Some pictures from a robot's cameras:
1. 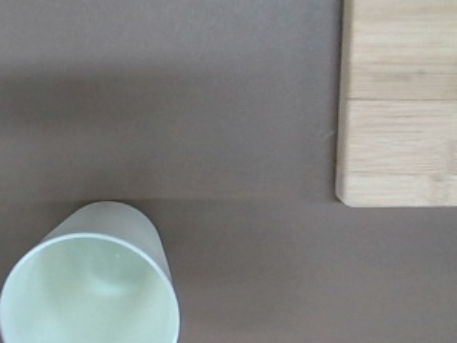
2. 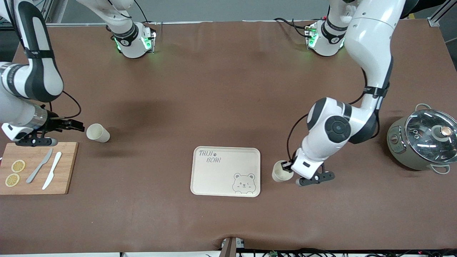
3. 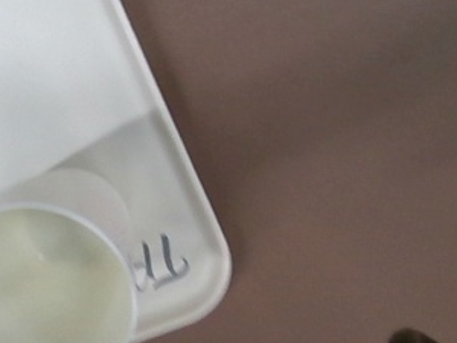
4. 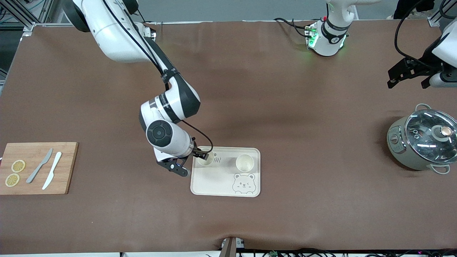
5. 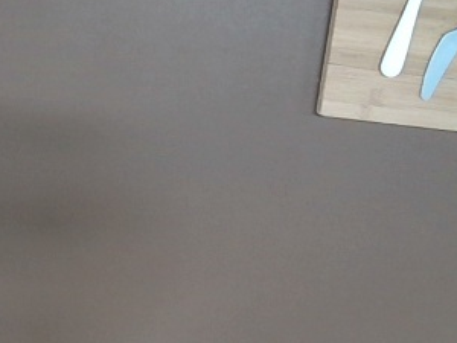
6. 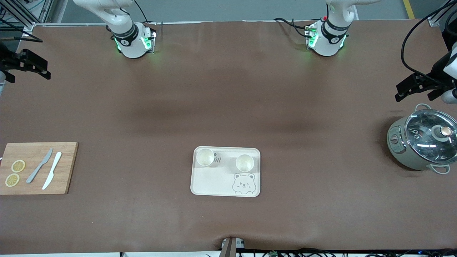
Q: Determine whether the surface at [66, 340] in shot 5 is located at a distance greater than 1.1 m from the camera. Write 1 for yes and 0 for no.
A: 0
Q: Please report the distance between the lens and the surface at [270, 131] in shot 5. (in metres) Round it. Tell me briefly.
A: Around 0.66 m.
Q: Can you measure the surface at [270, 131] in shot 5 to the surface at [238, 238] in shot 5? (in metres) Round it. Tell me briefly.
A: Just about 0.13 m.
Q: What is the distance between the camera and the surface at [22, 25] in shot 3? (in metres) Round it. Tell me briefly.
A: Depth: 0.26 m.
